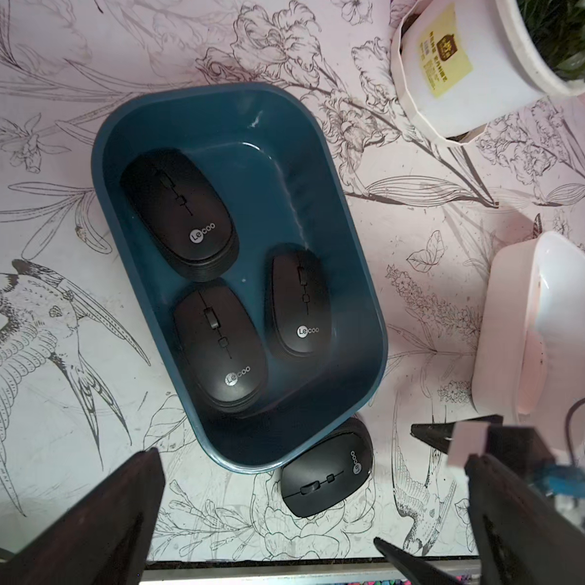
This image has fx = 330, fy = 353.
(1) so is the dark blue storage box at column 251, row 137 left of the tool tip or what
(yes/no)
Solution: Yes.
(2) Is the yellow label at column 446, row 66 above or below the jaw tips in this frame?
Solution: Above.
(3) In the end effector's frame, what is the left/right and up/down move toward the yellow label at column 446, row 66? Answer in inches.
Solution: 5.1 inches to the right / 4.9 inches up.
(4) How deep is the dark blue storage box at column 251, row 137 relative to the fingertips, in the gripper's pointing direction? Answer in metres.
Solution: 0.253 metres.
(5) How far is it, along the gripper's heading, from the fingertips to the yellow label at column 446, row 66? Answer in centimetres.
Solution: 32.4 centimetres.
